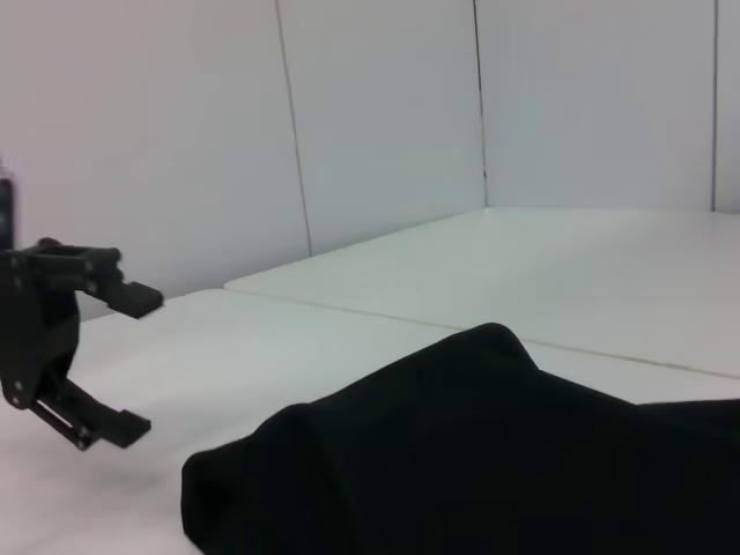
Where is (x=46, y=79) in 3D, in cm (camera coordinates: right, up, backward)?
(-38.4, 23.2, -82.3)

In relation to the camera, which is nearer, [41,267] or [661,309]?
[41,267]

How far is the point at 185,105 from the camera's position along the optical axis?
930 millimetres

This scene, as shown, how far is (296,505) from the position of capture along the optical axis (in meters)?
0.370

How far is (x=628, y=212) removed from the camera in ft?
3.686

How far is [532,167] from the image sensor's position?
48.49 inches

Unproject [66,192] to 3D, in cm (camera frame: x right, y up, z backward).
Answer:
(-37.4, 10.4, -85.1)

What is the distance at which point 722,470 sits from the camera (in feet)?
1.179

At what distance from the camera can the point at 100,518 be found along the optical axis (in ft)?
1.250

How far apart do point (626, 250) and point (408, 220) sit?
42.6 cm

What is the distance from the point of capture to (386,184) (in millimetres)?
1167

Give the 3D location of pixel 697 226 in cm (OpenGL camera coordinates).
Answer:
(43.9, 7.3, -96.9)

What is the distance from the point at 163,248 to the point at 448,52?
1.976ft

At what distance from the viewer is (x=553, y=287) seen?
73.9 centimetres

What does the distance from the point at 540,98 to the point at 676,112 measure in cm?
23.1

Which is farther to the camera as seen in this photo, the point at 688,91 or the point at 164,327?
the point at 688,91

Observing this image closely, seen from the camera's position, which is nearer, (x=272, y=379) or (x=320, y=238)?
(x=272, y=379)

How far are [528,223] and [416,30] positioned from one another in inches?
14.49

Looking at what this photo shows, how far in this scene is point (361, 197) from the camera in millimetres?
1137

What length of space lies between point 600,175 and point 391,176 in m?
0.340

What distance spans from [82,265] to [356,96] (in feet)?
2.567

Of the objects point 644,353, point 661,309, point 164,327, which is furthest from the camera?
point 164,327

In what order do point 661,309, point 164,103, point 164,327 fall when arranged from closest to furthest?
point 661,309 → point 164,327 → point 164,103
